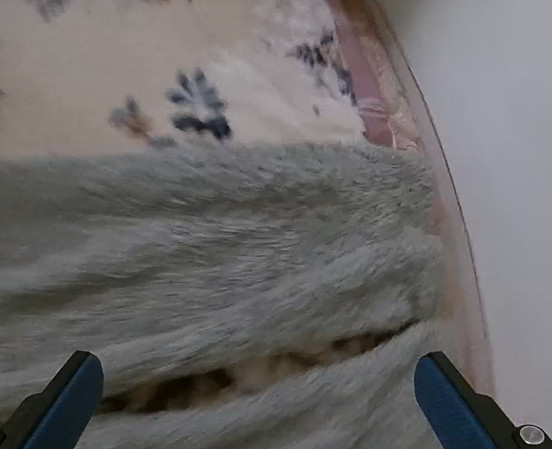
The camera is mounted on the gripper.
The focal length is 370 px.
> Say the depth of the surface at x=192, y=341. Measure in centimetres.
Roughly 29.8 cm.
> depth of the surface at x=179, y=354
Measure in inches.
11.5 in.
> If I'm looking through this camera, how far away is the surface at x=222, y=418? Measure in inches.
Somewhere near 11.4 in.
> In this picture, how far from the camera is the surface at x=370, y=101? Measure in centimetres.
45.4 cm, roughly.
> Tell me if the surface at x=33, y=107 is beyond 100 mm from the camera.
Yes
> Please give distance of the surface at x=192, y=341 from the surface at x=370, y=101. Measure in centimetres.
Roughly 35.8 cm.
